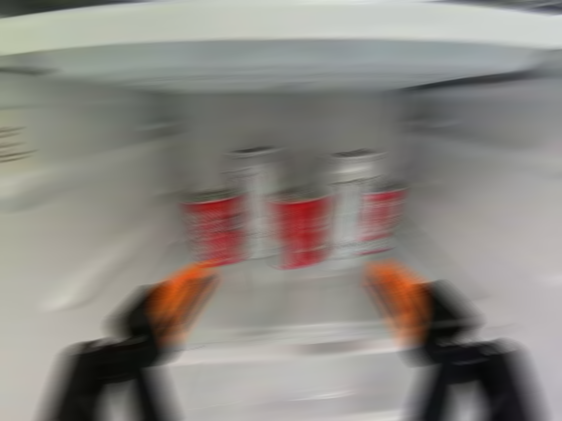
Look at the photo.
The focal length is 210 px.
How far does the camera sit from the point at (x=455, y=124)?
0.256 metres
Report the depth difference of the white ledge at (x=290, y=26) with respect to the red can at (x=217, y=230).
-0.174 metres
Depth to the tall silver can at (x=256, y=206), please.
0.277 metres
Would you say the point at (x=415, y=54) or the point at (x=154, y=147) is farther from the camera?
the point at (x=154, y=147)
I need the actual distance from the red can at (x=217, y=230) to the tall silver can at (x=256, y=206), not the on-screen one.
0.059 metres
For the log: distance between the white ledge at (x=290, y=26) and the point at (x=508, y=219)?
0.257 metres
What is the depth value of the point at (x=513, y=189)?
0.196 metres
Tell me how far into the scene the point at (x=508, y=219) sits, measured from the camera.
0.202 metres
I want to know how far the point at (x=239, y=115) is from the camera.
0.346 metres
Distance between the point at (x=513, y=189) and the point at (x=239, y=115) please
0.363 metres
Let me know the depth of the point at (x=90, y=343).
0.104 metres
